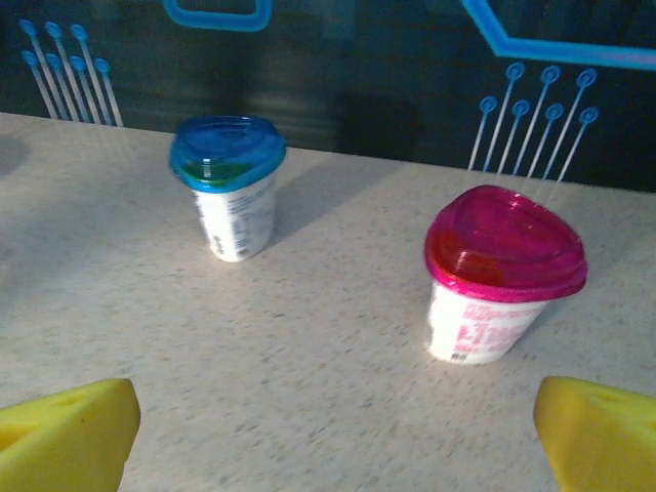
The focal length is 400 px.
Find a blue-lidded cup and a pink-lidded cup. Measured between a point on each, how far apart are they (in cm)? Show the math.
Blue-lidded cup: pixel (228, 190), depth ~ 30.7 cm
Pink-lidded cup: pixel (502, 272), depth ~ 22.8 cm
Difference in the image plane ~ 18.6 cm
Depth difference = 30.7 - 22.8 = 7.9 cm
Distance = sqrt(difference in the image plane**2 + depth difference**2) = sqrt(18.6**2 + 7.9**2) = 20.2 cm
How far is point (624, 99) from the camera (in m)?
0.432
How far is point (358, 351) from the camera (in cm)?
30.9
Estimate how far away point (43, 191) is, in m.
0.459
